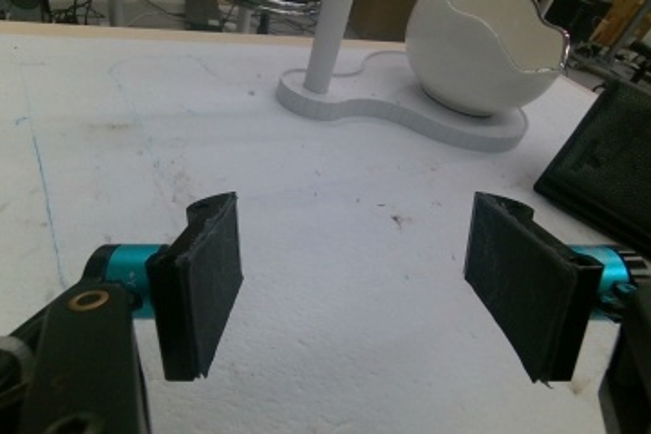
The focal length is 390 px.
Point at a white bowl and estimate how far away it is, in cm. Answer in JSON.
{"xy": [487, 49], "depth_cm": 28.9}
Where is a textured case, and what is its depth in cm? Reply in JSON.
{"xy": [622, 176], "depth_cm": 27.6}
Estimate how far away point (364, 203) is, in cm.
24.0
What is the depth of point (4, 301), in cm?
14.4
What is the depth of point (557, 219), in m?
0.285
